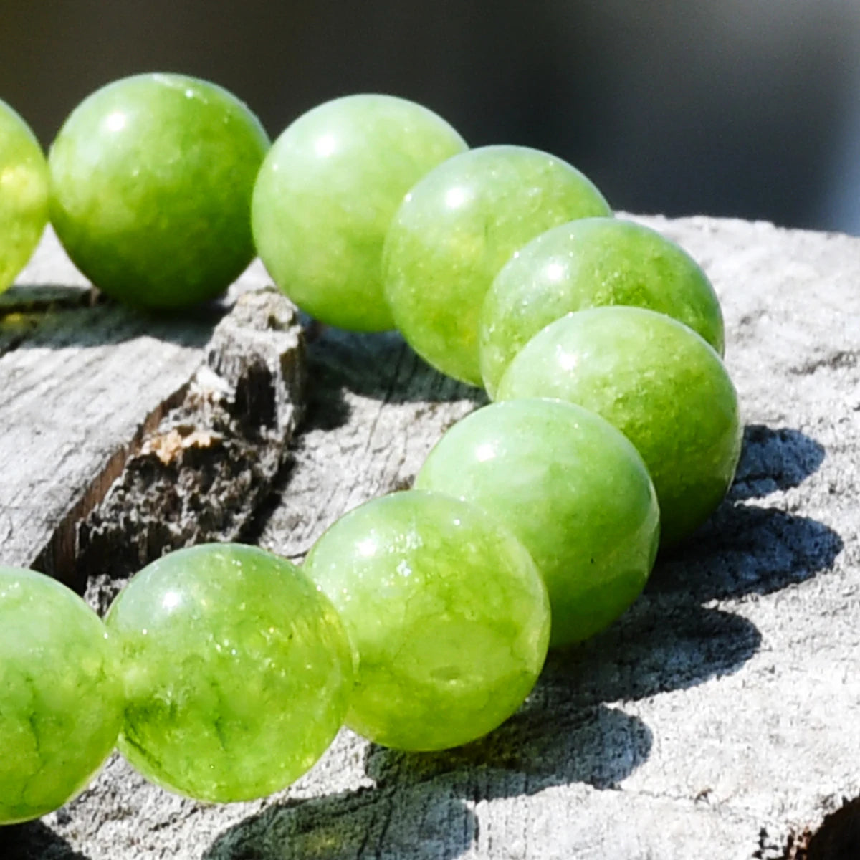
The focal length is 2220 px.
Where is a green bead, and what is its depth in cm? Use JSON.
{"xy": [431, 616], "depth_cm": 8.9}
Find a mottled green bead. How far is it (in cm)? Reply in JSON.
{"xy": [227, 672], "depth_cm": 8.4}
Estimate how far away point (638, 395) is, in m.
0.104
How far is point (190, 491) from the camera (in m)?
0.110
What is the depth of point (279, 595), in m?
0.086
